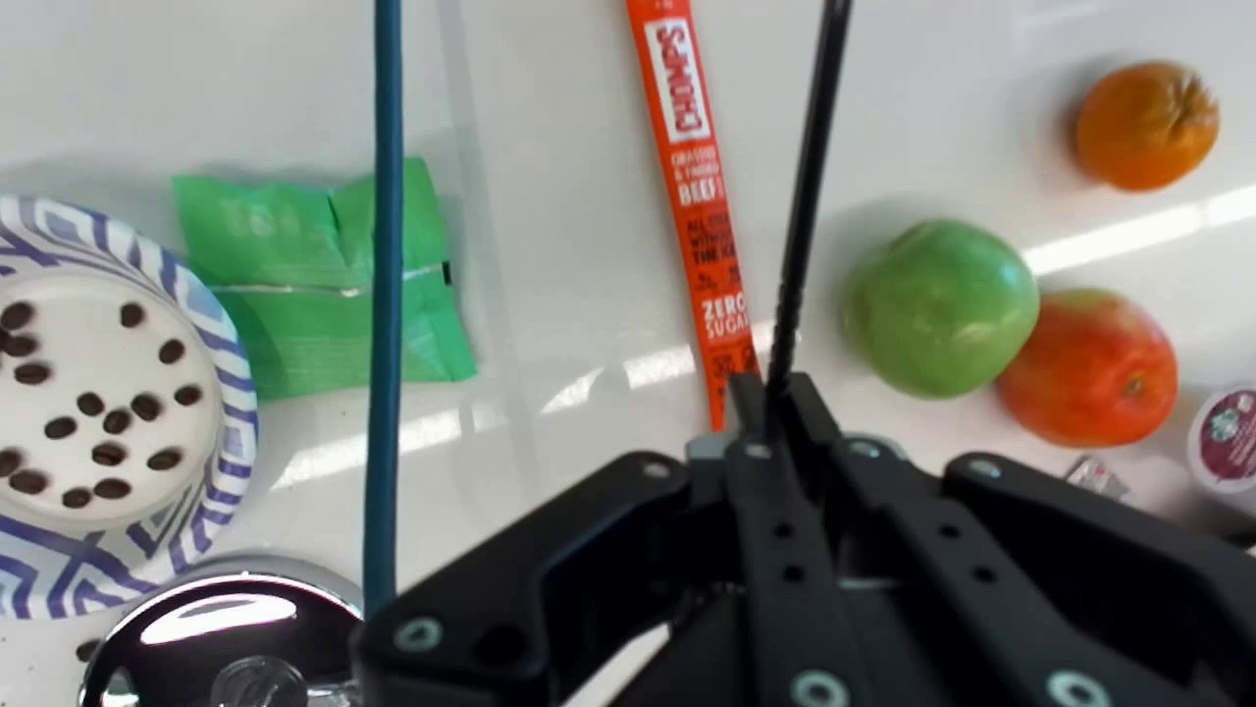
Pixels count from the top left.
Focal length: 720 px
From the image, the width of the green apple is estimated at 0.069 m.
